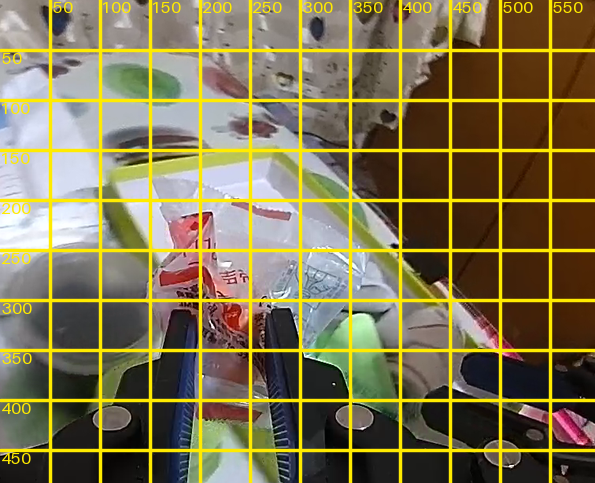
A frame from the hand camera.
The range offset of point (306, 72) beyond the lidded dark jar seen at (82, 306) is 713 mm.
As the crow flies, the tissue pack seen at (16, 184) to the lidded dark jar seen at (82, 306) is 79 mm.
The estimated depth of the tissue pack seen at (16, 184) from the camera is 217 mm.
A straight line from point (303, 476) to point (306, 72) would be 916 mm long.
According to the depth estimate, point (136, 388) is 90 mm from the camera.
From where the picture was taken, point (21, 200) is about 213 mm away.
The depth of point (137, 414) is 82 mm.
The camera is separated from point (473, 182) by 1030 mm.
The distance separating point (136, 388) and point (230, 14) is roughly 768 mm.
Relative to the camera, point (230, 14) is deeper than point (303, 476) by 665 mm.
